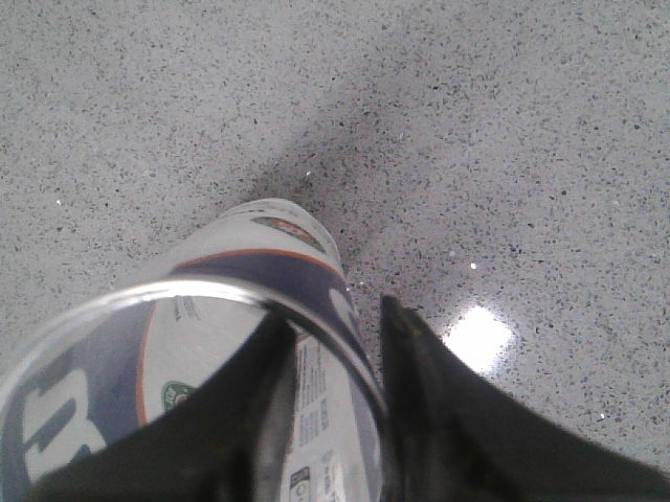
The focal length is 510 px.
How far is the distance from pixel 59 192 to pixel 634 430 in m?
0.365

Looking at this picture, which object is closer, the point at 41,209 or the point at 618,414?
the point at 618,414

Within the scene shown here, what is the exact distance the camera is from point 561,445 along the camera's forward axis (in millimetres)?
64

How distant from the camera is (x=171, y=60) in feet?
1.103

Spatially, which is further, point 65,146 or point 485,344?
point 65,146

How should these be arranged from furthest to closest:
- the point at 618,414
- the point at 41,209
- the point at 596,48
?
1. the point at 41,209
2. the point at 596,48
3. the point at 618,414

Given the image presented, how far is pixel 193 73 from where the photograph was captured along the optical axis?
33.3 centimetres

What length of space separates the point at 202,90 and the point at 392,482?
285 millimetres

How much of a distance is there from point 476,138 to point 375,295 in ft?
0.366

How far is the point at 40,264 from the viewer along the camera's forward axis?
1.062 feet

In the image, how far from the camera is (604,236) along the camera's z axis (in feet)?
0.959

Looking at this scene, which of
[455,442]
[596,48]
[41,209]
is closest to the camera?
[455,442]

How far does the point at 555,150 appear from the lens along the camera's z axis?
30.2 cm

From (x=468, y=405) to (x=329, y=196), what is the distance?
0.794ft

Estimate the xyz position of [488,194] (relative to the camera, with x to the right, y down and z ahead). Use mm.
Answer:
(89, -20, 302)

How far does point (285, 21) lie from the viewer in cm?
33.2

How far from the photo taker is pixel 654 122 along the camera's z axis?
0.299 m

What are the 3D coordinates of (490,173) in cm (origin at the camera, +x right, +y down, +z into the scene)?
(9.1, -3.2, 30.4)

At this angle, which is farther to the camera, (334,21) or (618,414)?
(334,21)

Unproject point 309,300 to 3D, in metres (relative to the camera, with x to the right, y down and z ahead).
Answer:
(-0.006, 0.016, 0.113)

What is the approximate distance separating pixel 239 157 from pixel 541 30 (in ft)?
0.656

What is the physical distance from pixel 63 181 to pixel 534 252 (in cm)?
29.3

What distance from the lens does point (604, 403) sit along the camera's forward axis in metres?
0.280
